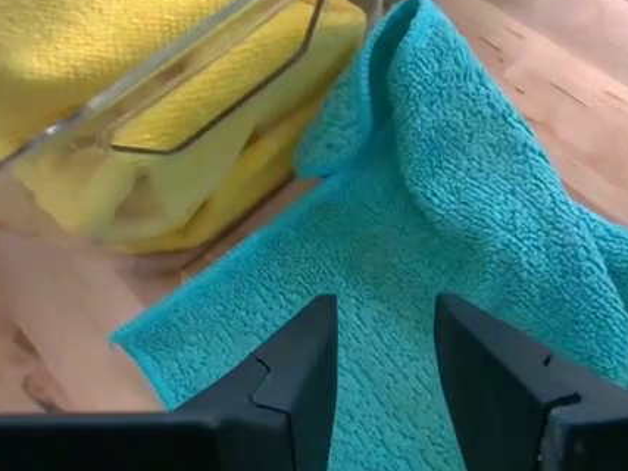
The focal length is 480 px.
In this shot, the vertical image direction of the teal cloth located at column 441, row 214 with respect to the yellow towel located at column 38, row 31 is down.
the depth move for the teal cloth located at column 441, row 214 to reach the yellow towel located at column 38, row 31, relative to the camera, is closer
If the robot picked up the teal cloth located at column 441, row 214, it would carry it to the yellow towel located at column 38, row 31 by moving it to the left in the frame.
